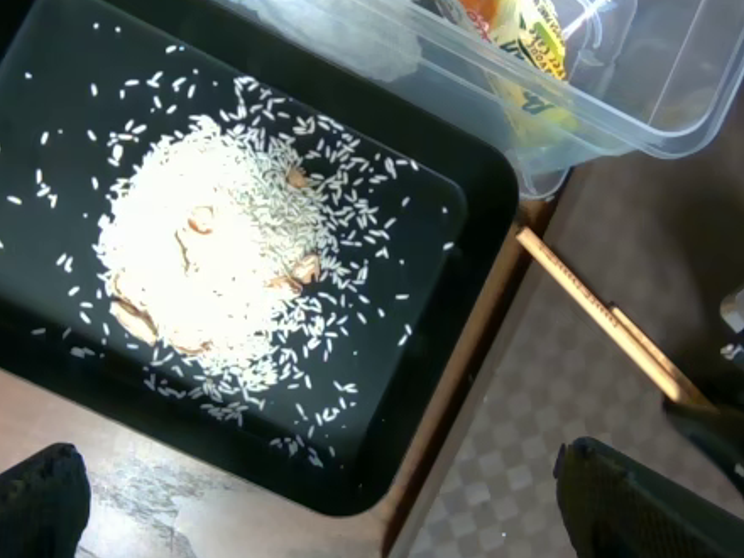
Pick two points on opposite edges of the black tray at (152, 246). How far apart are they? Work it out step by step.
Actual size ≈ 19.5 cm
Edges: (80, 403), (256, 24)
Apparent size = √((256 − 80)² + (403 − 24)²) = 418 px
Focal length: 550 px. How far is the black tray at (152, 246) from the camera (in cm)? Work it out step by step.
Depth = focal length × actual size ÷ apparent size = 550 × 19.5 ÷ 418 = 25.7 cm
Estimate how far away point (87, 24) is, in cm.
27.9
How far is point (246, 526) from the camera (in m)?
0.282
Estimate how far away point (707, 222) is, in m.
0.311
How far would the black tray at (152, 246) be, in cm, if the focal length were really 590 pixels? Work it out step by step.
Depth = focal length × actual size ÷ apparent size = 590 × 19.5 ÷ 418 = 27.5 cm
